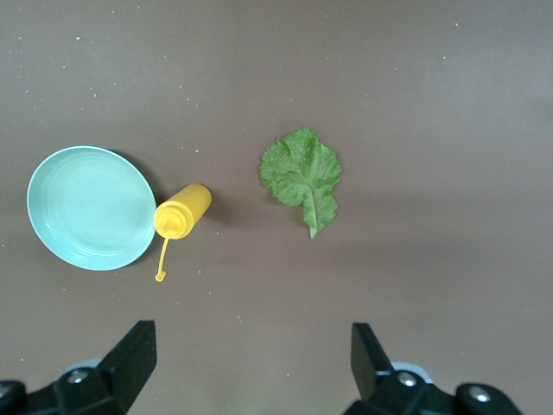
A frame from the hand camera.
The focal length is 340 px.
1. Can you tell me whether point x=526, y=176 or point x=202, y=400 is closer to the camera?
point x=526, y=176
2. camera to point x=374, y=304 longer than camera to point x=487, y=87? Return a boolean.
true
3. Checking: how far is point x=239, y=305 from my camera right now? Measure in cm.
~58.4 cm
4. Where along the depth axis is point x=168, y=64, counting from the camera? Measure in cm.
~48.4 cm
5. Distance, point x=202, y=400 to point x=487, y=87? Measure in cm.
~72.9 cm
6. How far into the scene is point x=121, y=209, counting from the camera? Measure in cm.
~53.1 cm
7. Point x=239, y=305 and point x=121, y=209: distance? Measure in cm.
~25.4 cm
